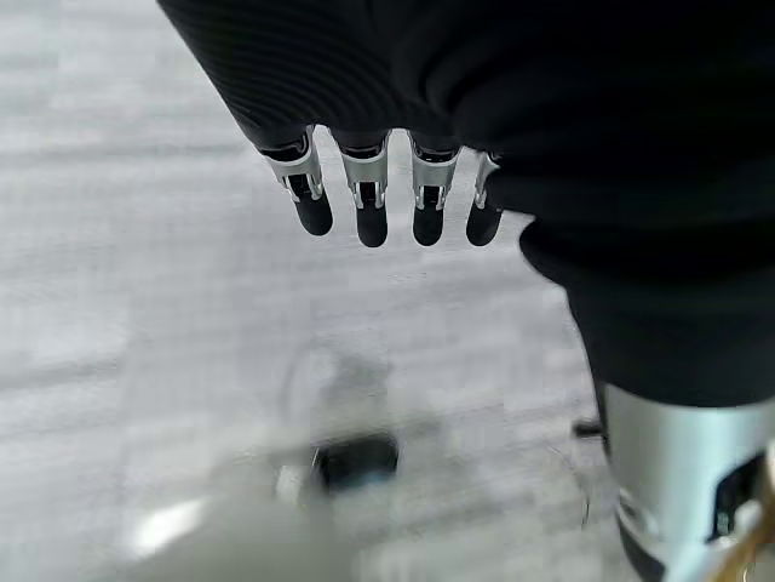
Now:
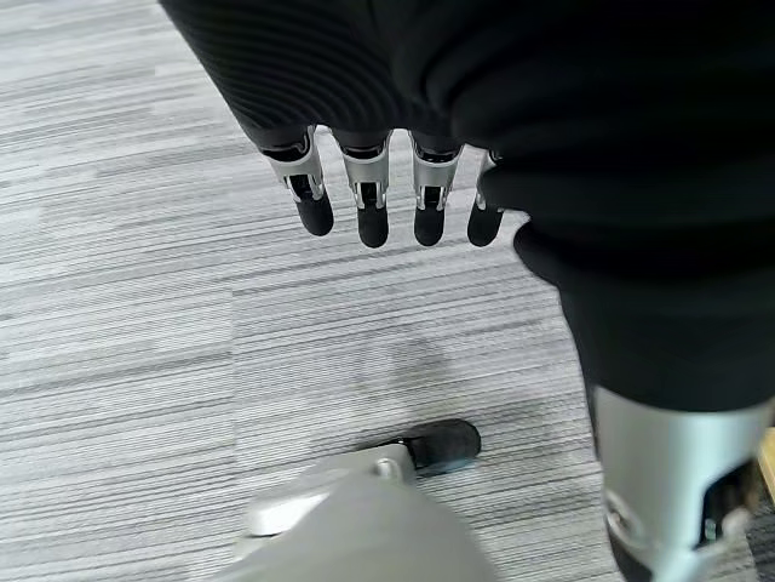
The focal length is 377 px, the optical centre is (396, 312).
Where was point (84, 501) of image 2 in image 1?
out of view
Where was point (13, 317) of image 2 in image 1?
out of view
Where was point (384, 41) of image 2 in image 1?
on the gripper
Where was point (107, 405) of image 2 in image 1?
out of view
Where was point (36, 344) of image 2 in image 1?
out of view
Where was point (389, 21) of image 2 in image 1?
on the gripper
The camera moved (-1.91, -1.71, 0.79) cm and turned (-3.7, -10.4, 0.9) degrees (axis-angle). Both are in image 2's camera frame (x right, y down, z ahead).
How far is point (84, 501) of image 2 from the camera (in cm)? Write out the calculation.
Match in image 1: out of view, so can't triangulate
Depth by eye ≈ 52.1 cm
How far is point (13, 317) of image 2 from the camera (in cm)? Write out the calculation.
Match in image 1: out of view, so can't triangulate
Depth by eye ≈ 59.8 cm
